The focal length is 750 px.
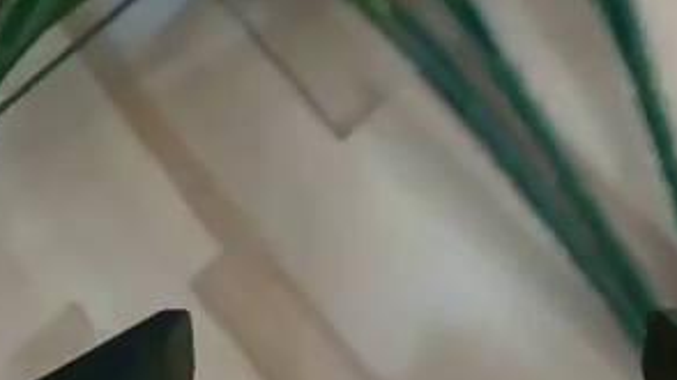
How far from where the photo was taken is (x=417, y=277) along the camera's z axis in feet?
0.61

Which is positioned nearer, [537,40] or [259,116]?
[537,40]

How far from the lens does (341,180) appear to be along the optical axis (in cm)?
19.8

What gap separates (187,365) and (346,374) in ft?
0.29

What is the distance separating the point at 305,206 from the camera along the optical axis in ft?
0.66

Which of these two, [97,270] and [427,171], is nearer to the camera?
[427,171]

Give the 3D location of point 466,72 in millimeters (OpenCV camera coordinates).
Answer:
(33, -30, 192)

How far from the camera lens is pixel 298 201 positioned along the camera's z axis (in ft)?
0.66

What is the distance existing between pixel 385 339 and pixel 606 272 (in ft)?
0.18

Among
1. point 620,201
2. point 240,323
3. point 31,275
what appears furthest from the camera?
point 31,275

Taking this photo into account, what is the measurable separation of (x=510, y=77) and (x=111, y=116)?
0.384 ft

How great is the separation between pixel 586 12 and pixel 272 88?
8.5 centimetres

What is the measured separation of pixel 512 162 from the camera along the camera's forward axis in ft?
0.60

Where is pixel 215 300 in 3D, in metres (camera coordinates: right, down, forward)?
(-0.033, 0.030, 0.203)

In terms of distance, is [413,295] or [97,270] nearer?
[413,295]

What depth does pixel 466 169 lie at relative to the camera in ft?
0.62

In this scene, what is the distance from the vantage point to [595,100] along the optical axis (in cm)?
18.0

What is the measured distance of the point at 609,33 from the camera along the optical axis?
182 mm

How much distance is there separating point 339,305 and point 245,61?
2.94 inches

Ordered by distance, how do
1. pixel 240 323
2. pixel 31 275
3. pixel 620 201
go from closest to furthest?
pixel 620 201, pixel 240 323, pixel 31 275

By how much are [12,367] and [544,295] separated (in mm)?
152

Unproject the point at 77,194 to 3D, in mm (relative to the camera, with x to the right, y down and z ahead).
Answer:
(-77, 2, 223)

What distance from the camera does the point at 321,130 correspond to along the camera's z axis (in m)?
0.20
